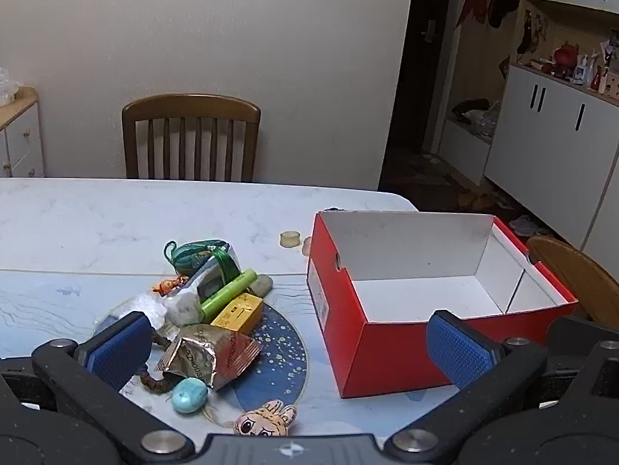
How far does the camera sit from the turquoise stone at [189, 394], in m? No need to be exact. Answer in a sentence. The turquoise stone at [189, 394] lies at roughly 0.35 m from the camera.
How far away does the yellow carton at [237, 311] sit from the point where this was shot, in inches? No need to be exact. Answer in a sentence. The yellow carton at [237, 311] lies at roughly 17 in from the camera.
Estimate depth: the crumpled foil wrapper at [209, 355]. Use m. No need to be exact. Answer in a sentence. The crumpled foil wrapper at [209, 355] has a depth from the camera of 0.37 m.
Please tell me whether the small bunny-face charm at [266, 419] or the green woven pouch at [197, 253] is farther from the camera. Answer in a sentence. Comparing the small bunny-face charm at [266, 419] with the green woven pouch at [197, 253], the object at greater depth is the green woven pouch.
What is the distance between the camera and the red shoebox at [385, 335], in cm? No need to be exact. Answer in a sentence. The z-distance from the camera to the red shoebox at [385, 335] is 34 cm.
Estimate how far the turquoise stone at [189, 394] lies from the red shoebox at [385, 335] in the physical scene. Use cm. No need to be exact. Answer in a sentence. Between the red shoebox at [385, 335] and the turquoise stone at [189, 394], the distance is 18 cm.
